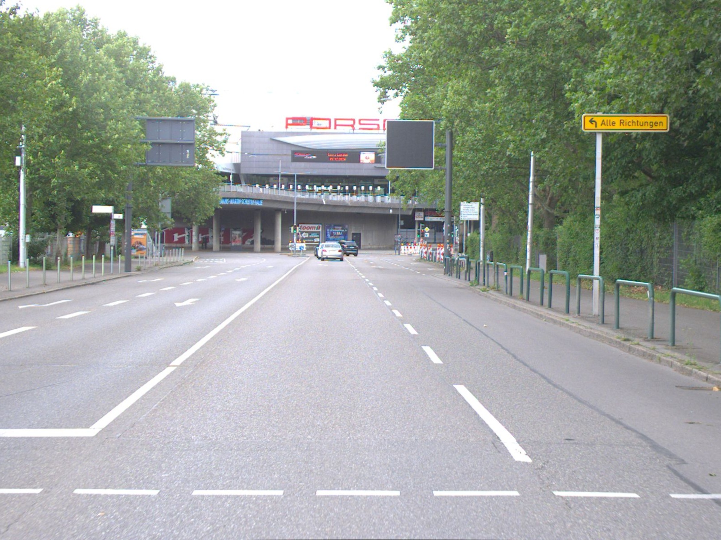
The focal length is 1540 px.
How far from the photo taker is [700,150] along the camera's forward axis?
146ft

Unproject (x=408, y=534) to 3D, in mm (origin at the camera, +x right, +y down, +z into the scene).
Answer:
(254, 1383, 8125)

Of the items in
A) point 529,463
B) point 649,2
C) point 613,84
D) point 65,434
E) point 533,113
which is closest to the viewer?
point 529,463

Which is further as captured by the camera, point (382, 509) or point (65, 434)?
point (65, 434)

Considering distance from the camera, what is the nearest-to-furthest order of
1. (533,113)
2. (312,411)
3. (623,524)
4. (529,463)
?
(623,524), (529,463), (312,411), (533,113)

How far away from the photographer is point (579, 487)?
32.2 feet

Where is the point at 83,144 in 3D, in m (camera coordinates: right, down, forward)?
(-13.63, -6.13, 75.89)

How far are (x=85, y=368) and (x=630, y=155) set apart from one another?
2750 centimetres

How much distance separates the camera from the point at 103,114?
6880 centimetres

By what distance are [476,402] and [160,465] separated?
519 cm

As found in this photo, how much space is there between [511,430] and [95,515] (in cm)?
493

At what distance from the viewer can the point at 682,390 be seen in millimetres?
17130

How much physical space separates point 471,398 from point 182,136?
62.6 m

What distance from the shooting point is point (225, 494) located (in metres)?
9.37

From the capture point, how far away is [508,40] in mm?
51857

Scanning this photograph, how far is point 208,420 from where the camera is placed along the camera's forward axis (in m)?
13.0

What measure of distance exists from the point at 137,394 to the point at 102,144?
5737 centimetres

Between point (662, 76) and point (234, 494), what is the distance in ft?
84.0

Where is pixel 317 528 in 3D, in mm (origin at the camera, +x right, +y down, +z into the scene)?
(-227, 1370, 8212)

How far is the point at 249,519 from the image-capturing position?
8.55m

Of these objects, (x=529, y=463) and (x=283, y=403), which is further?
(x=283, y=403)

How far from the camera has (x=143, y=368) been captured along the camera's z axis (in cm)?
1819

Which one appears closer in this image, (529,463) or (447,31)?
(529,463)
